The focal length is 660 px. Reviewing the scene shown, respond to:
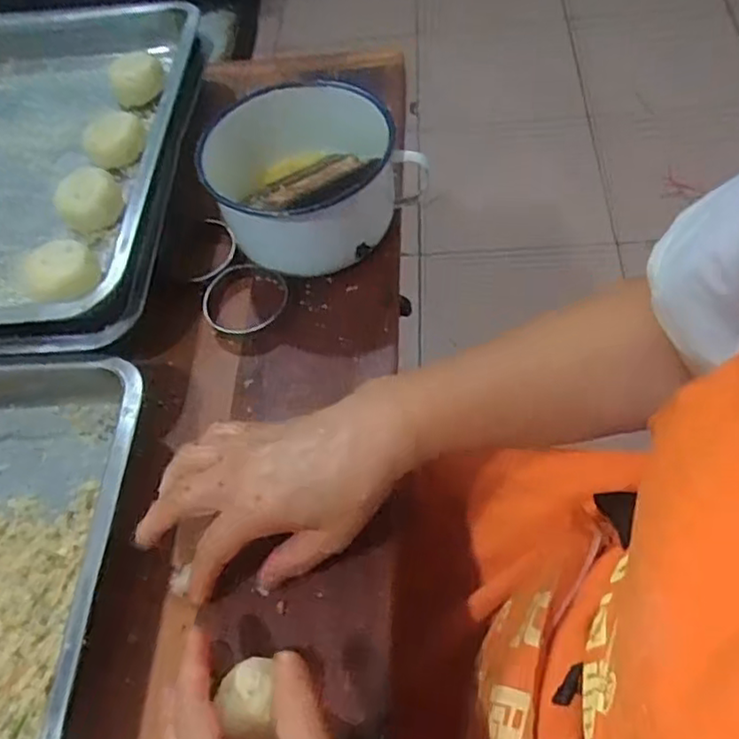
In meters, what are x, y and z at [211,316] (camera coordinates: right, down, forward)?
(-0.128, -0.043, 0.531)

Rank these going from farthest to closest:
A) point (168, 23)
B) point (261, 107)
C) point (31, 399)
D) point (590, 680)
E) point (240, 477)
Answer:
point (168, 23)
point (261, 107)
point (31, 399)
point (240, 477)
point (590, 680)

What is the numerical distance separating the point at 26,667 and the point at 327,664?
0.17 m

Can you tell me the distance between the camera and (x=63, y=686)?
0.34 meters

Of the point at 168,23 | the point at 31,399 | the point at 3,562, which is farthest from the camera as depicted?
the point at 168,23

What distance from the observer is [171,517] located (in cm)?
38.7

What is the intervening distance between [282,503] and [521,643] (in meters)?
0.17

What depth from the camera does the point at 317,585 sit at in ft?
1.32

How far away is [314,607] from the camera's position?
0.40 meters

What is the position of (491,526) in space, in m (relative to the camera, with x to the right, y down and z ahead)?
(0.098, 0.127, 0.531)

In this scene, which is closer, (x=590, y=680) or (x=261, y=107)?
(x=590, y=680)

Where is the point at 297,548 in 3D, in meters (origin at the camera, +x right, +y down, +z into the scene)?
(-0.042, 0.104, 0.383)

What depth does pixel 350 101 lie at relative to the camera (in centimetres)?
52.7

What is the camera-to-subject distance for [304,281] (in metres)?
0.53

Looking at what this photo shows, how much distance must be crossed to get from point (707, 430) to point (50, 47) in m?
0.73

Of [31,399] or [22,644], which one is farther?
[31,399]

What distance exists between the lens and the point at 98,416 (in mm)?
470

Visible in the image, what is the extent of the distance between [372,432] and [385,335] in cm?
16.8

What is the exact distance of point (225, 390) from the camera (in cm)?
49.2

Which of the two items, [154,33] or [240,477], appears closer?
[240,477]

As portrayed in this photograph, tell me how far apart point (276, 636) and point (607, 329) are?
0.869ft

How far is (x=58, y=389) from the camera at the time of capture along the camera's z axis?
0.47 m

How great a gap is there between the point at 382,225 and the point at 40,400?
289 mm
